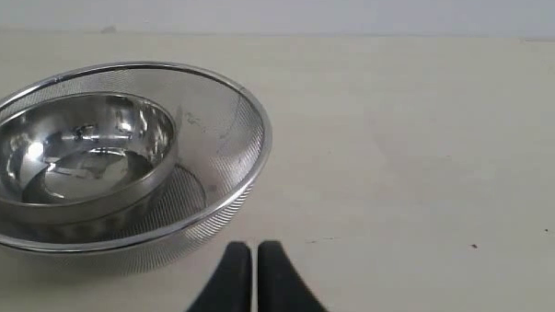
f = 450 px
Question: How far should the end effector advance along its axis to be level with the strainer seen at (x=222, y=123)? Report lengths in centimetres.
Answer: The approach-axis offset between the TCP and the strainer seen at (x=222, y=123) is 24.5 centimetres.

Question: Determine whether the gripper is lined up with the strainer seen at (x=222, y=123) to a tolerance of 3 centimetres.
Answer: No

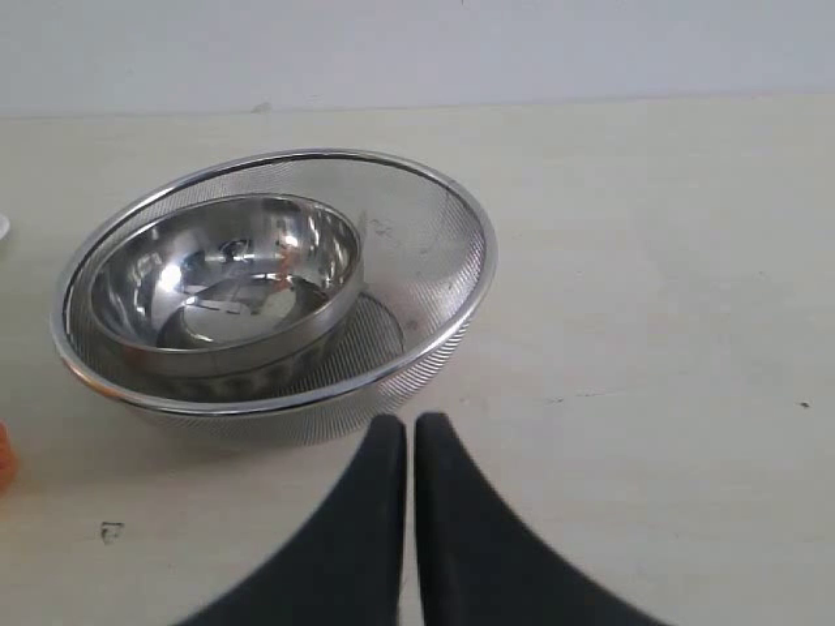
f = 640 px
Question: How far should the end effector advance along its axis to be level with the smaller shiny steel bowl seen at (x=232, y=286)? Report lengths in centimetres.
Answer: The approach-axis offset between the TCP and the smaller shiny steel bowl is 21.2 centimetres.

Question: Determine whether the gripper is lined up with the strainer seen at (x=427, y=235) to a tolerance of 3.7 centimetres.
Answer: Yes

